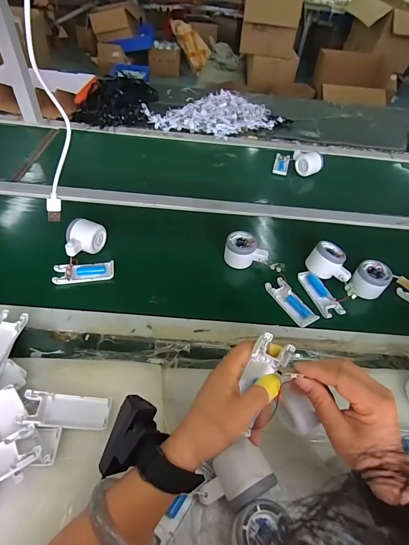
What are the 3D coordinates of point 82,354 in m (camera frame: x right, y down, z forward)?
(-0.183, 0.123, 0.464)

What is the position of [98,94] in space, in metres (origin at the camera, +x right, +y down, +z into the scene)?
(-0.356, -0.601, 1.043)

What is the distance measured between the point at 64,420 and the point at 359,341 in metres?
0.460

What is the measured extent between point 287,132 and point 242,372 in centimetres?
97.3

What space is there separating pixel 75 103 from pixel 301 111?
0.833m

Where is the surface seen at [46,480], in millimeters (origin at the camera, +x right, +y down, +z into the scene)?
(-177, 234, 348)

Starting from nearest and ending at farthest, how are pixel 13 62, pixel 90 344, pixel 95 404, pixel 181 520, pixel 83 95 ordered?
pixel 181 520 → pixel 95 404 → pixel 90 344 → pixel 13 62 → pixel 83 95

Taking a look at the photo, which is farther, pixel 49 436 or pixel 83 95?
pixel 83 95

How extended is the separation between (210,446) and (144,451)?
0.060 meters

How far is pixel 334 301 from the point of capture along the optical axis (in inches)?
22.19

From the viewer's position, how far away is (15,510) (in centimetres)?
33.0

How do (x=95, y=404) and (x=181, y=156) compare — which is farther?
(x=181, y=156)

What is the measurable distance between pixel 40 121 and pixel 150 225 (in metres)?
0.587

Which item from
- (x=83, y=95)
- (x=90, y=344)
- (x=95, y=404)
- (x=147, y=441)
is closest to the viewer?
(x=147, y=441)

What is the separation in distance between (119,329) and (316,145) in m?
0.840

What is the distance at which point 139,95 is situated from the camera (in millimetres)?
1104

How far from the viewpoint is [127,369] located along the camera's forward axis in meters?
0.451

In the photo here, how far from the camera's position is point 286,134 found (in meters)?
1.051

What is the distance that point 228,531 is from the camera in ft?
1.126

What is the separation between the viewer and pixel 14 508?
33.1cm

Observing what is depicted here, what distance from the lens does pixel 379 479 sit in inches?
10.89

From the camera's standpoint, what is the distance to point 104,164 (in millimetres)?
812

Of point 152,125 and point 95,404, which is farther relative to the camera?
point 152,125
